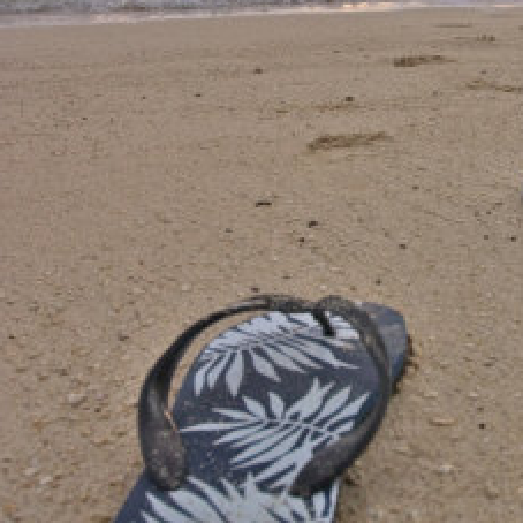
camera range to the flip flop strap located at (326, 459) ... 0.423 meters
sensor-to-surface at (268, 360) distance ... 0.500 meters
range to the surface at (31, 286) ... 0.597 meters
the surface at (309, 397) camera distance ... 0.472 meters
depth of the surface at (107, 475) ... 0.445 meters
